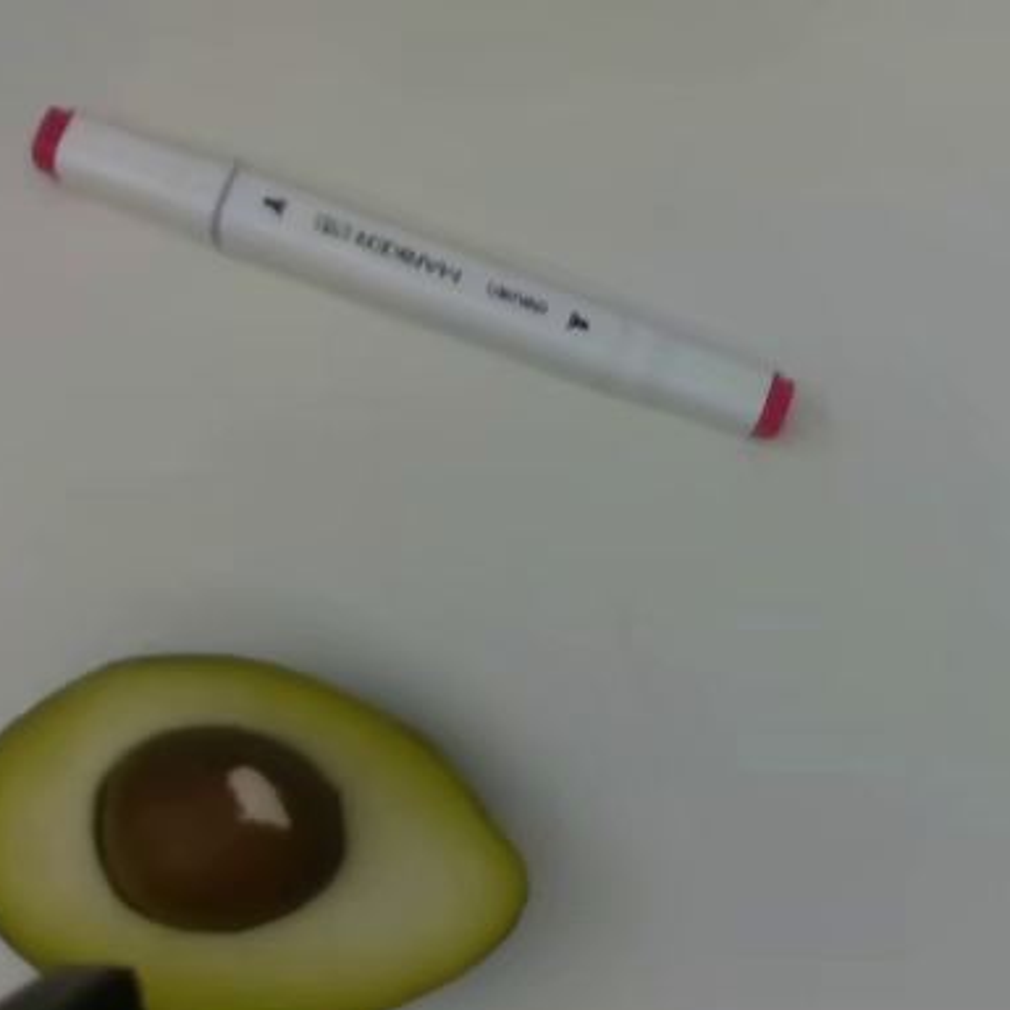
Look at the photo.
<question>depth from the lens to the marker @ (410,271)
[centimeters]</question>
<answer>Roughly 32.9 centimeters from the viewpoint.</answer>
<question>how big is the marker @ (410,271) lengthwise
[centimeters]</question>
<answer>I'd say 16.0 centimeters.</answer>
